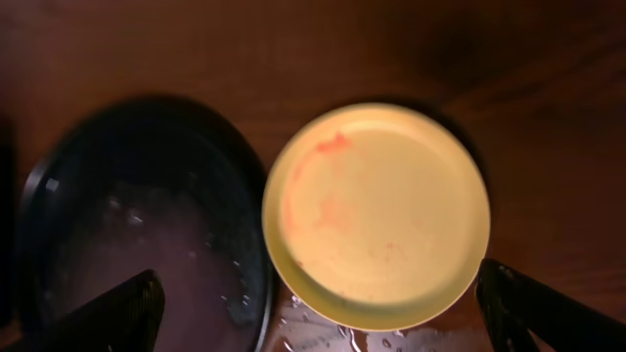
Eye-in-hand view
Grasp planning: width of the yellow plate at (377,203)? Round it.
19 cm
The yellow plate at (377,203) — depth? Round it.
28 cm
